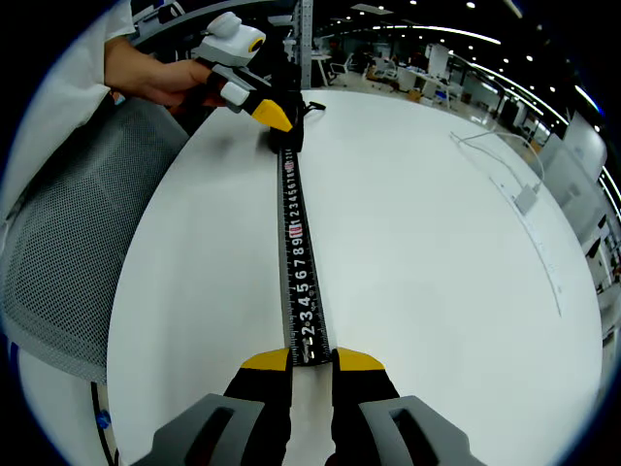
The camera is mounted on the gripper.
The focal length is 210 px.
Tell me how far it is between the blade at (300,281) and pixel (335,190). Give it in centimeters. About 10.9 centimeters apart.
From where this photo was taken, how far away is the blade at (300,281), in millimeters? About 147 millimeters.
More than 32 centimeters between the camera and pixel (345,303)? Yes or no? No.
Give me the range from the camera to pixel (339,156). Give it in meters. The camera is 0.246 meters from pixel (339,156).
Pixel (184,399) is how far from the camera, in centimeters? It's 9.5 centimeters away.
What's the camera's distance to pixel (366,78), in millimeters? Estimated at 3246 millimeters.
